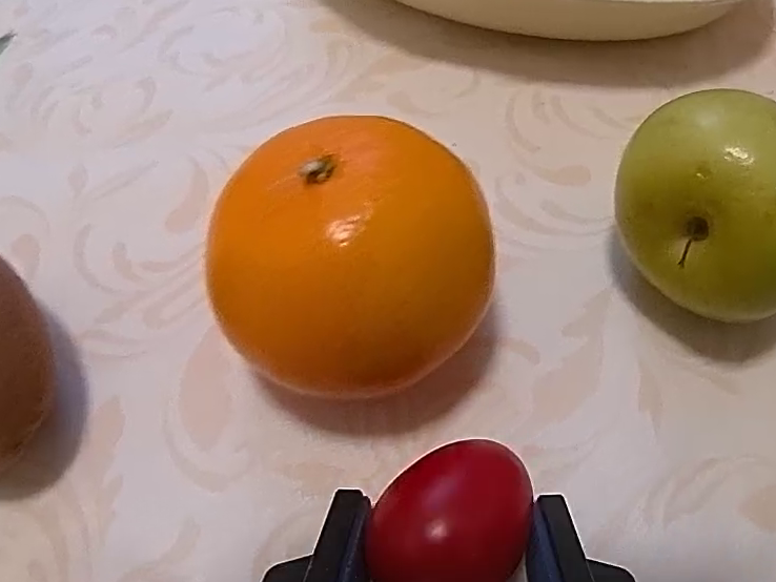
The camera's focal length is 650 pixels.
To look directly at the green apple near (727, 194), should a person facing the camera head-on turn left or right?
Left.

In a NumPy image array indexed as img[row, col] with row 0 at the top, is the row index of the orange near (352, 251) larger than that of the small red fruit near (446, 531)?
No.

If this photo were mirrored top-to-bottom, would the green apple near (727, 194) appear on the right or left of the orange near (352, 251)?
Right.

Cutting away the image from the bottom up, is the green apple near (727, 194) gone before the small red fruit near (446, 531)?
No.

